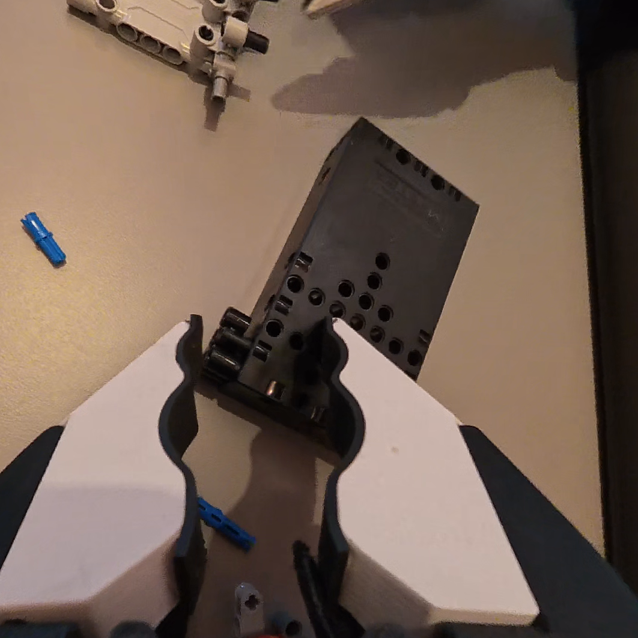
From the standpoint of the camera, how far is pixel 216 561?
14.3 centimetres

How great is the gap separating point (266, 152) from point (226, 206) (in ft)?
0.10

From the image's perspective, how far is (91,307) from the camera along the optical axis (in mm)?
145

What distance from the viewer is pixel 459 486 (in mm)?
80

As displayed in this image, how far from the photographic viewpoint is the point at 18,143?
0.15 metres

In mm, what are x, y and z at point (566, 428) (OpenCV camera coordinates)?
(109, 52, 228)

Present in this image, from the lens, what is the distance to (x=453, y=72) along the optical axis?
0.24m

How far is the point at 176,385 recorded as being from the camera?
9.9 centimetres

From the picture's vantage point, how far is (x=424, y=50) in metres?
0.24

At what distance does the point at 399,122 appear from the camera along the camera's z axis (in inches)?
8.80

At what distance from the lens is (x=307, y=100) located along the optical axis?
20.3 cm

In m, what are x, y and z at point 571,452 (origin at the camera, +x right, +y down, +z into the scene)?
(0.111, 0.062, 0.226)

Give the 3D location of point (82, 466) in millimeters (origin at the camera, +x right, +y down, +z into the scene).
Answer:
(-41, 26, 77)
